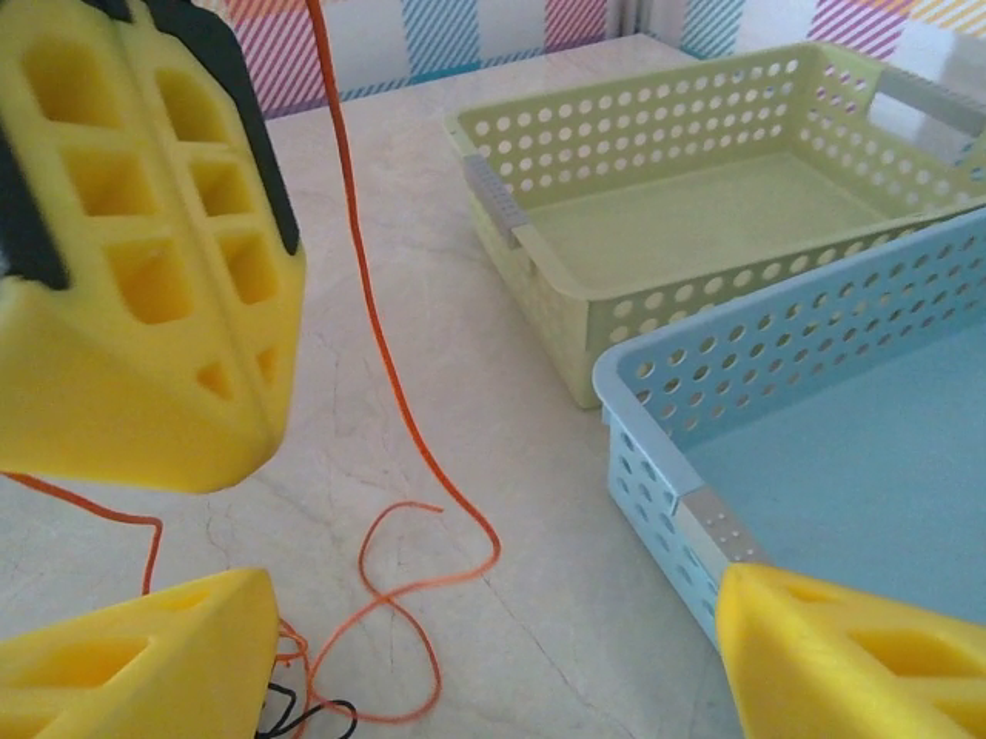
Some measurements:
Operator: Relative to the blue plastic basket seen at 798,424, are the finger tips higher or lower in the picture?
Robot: Lower.
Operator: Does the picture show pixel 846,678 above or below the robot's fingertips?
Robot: Below.
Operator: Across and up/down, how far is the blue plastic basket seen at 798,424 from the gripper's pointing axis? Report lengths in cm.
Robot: Right by 15.0 cm and down by 8.0 cm.
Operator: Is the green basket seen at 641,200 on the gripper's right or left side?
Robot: Right.
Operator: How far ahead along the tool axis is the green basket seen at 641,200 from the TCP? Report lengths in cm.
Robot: Around 38.7 cm.
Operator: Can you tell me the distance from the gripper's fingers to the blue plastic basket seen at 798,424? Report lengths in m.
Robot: Around 0.252 m.
